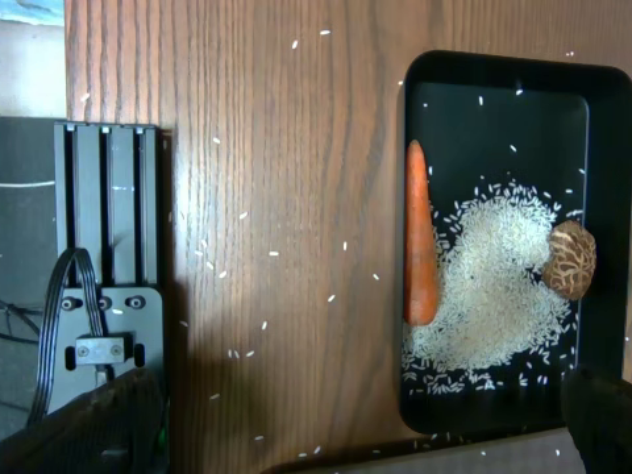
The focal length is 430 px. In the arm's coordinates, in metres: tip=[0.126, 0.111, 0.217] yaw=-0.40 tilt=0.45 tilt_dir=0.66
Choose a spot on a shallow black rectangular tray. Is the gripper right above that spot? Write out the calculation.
Shallow black rectangular tray: at (565, 120)
Spot straight below the gripper: (290, 262)
Error right in the image ≈ 0.222 m
Error up in the image ≈ 0.116 m
Image right, in the arm's axes = (cos(yaw), sin(yaw)) = (cos(-0.40), sin(-0.40)) = (0.921, -0.389)
Image up, in the arm's axes = (-sin(yaw), cos(yaw)) = (0.389, 0.921)
Move = error right * image right + error up * image up = 0.222 * (0.921, -0.389) + 0.116 * (0.389, 0.921) = (0.250, 0.020) m
Goal = tip + move = (0.126, 0.111) + (0.250, 0.020) = (0.376, 0.131) m
Distance to move = sqrt(0.250^2 + 0.020^2) = 0.251 m
Lined up (within 0.02 m)? 0.251 >= 0.02, so no
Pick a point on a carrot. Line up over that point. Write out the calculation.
Carrot: at (421, 278)
Spot straight below the gripper: (290, 262)
Error right in the image ≈ 0.092 m
Error up in the image ≈ -0.009 m
Image right, in the arm's axes = (cos(yaw), sin(yaw)) = (cos(-0.40), sin(-0.40)) = (0.921, -0.389)
Image up, in the arm's axes = (-sin(yaw), cos(yaw)) = (0.389, 0.921)
Move = error right * image right + error up * image up = 0.092 * (0.921, -0.389) + (-0.009) * (0.389, 0.921) = (0.081, -0.044) m
Goal = tip + move = (0.126, 0.111) + (0.081, -0.044) = (0.207, 0.067) m
Distance to move = sqrt(0.081^2 + (-0.044)^2) = 0.092 m
Lined up before the move (within 0.02 m)? 0.092 >= 0.02, so no
